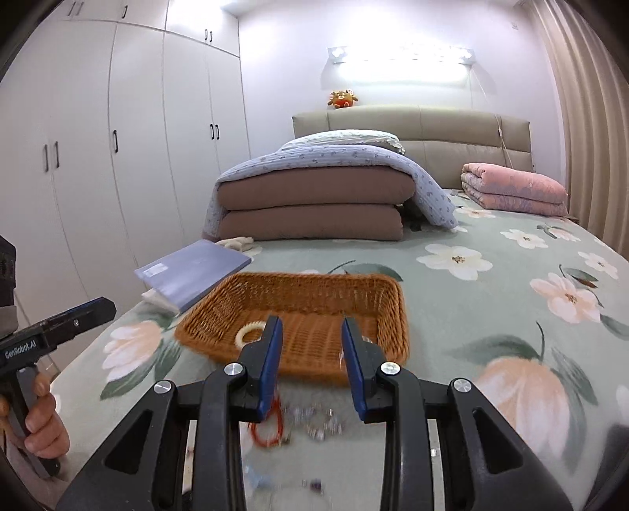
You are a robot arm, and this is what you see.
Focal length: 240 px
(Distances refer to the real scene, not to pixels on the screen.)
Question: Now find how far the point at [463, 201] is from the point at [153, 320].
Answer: 141.7 centimeters

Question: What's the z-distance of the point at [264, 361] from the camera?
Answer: 8.0 centimeters

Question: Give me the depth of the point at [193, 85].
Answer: 121.3 centimeters

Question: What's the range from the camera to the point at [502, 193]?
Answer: 90.5 centimeters

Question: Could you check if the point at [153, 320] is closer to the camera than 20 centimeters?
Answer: No

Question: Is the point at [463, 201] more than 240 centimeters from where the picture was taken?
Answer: No

